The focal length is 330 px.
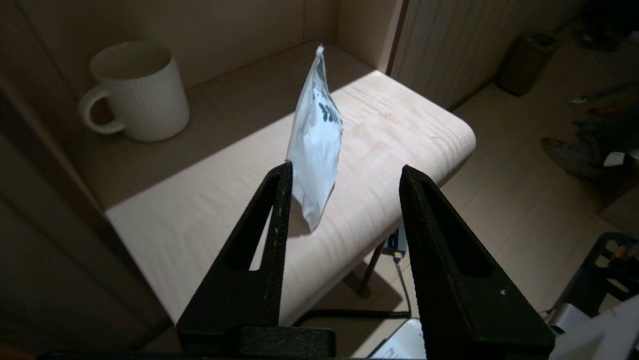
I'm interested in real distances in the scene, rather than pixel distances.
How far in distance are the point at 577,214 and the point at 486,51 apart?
2.673 feet

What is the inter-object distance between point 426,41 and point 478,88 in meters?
0.949

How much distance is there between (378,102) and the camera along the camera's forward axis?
0.510 meters

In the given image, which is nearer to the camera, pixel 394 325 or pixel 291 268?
pixel 291 268

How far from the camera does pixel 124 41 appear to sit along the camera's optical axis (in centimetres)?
40.5

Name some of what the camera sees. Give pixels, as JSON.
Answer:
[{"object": "printed bag", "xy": [317, 144]}]

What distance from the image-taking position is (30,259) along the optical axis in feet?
1.804

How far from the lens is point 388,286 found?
1.127 meters

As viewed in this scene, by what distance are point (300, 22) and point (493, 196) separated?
1.158 meters

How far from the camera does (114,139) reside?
0.425 meters

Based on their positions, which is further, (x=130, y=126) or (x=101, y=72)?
(x=130, y=126)

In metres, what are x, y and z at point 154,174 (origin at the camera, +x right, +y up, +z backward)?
(-0.202, 0.013, -0.392)

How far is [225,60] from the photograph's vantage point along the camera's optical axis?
520 mm

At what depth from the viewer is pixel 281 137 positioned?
17.58 inches

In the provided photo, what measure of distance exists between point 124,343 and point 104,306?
0.848ft

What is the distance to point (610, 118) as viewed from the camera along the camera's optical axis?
165.4cm

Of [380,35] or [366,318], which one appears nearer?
[380,35]

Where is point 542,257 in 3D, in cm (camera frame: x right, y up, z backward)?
(83.3, -27.0, -121.2)
